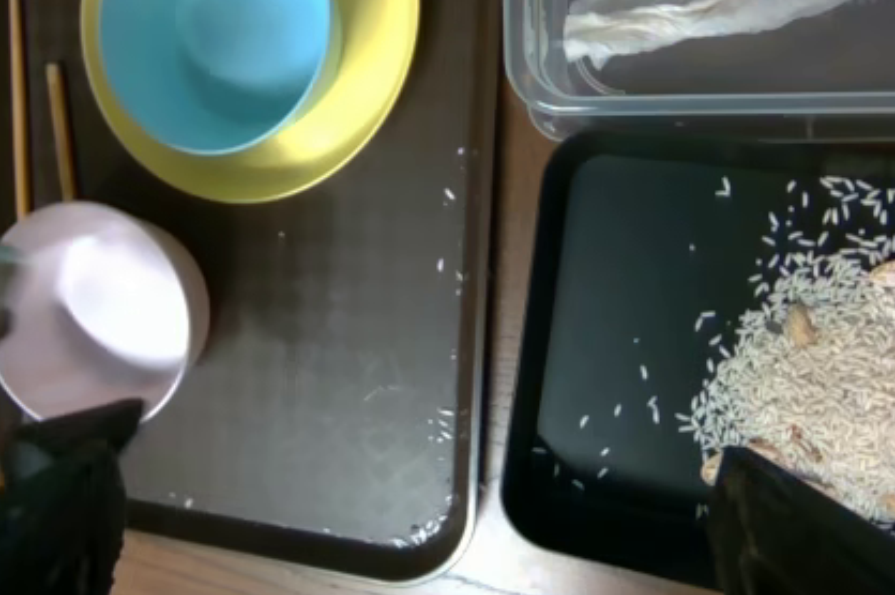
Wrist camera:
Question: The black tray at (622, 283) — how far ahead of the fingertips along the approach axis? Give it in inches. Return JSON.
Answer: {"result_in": 8.6}

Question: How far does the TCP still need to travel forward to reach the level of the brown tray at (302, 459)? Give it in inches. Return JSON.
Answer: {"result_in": 8.9}

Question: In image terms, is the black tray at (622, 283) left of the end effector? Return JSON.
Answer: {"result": false}

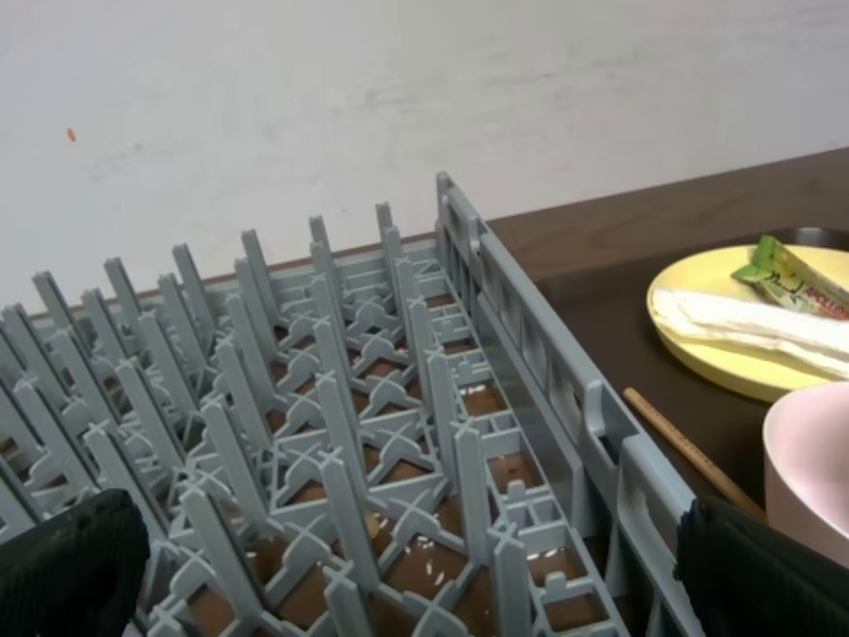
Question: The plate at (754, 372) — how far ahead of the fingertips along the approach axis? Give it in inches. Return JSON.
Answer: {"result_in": 9.0}

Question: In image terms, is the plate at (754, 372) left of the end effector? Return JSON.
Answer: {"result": false}

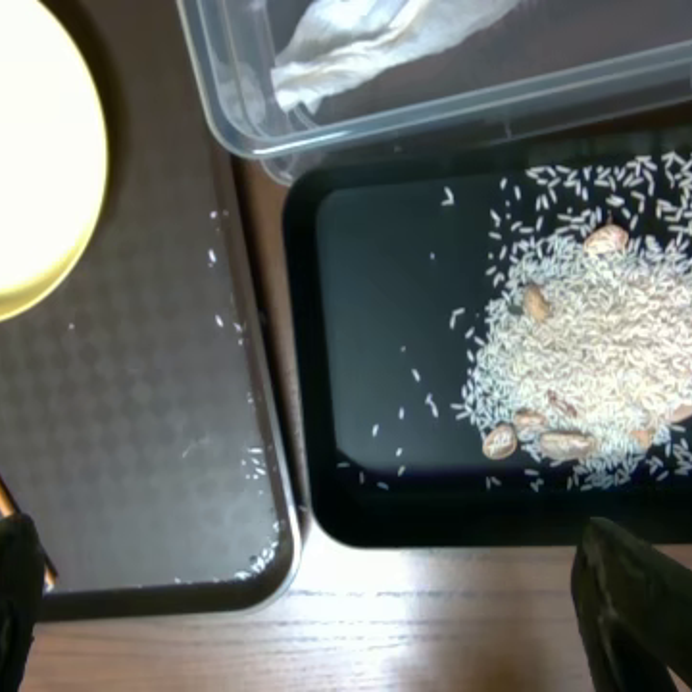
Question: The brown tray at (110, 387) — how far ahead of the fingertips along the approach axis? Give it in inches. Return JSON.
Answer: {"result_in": 9.5}

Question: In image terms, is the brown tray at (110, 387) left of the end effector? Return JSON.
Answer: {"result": true}

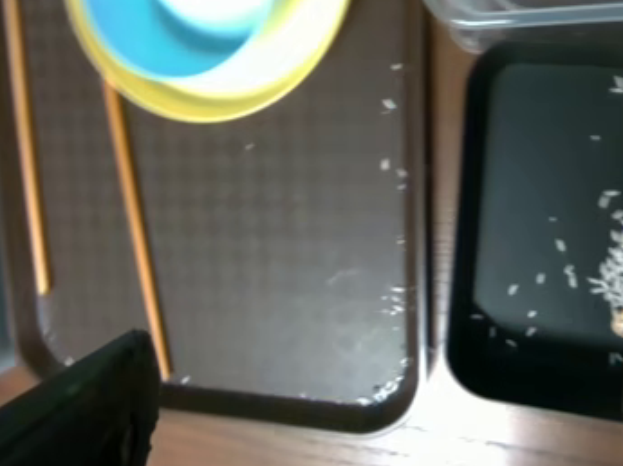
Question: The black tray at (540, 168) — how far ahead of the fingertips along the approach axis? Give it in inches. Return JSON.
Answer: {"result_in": 8.8}

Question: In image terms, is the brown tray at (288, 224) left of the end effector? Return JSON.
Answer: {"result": true}

